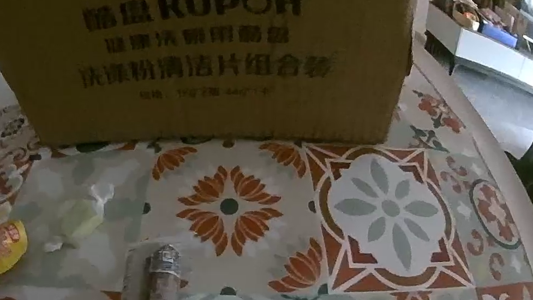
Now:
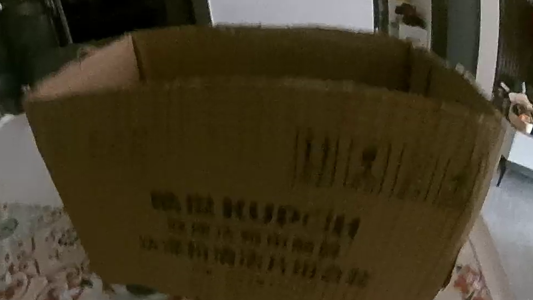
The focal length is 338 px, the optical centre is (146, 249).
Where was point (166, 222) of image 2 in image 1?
[104, 43]
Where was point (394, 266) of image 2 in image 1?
[350, 45]
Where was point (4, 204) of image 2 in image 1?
out of view
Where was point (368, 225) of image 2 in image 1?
out of view
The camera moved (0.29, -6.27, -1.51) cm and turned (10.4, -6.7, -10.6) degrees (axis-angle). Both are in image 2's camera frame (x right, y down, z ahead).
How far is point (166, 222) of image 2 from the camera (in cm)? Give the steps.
In image 1: (104, 43)
Lens distortion: too large to triangulate
Depth: about 18.0 cm
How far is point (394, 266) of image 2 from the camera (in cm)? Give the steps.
In image 1: (350, 45)
Lens distortion: too large to triangulate
Depth: about 13.2 cm
